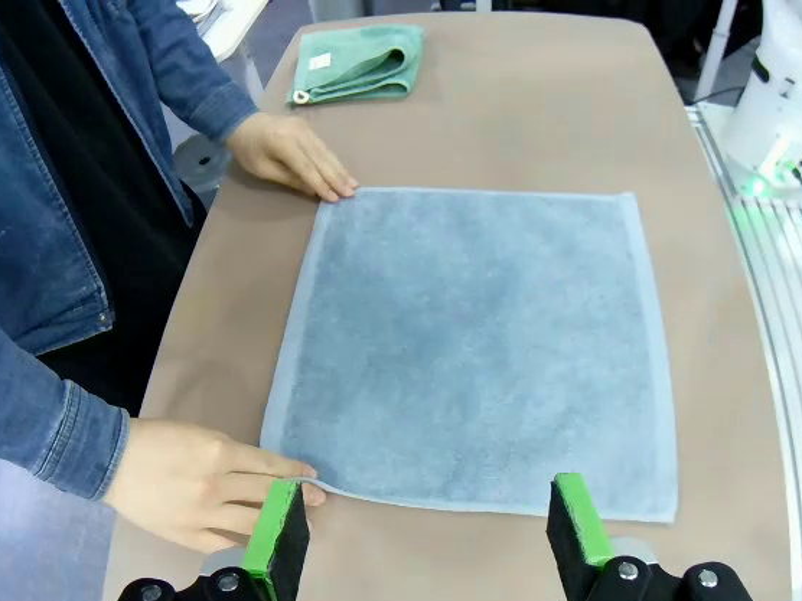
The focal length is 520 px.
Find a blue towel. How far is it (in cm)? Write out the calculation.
Pixel: (473, 348)
Endpoints: (280, 348), (666, 358)
Size in pixels = √((666 − 280)² + (358 − 348)²) = 386 px
Actual size ≈ 35.3 cm
Depth = focal length × actual size ÷ size in pixels = 520 × 35.3 ÷ 386 = 47.6 cm
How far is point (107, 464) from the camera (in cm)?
30.8
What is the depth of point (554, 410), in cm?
42.4
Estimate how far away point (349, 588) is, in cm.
37.0
